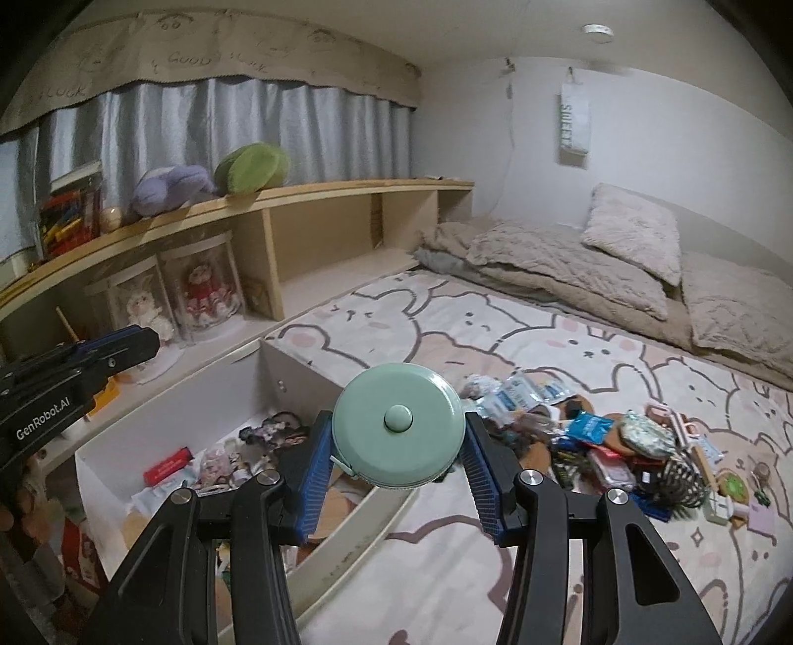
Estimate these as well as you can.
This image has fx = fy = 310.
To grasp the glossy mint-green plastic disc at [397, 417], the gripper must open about 48 mm.
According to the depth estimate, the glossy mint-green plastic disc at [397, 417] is 105 mm from the camera.
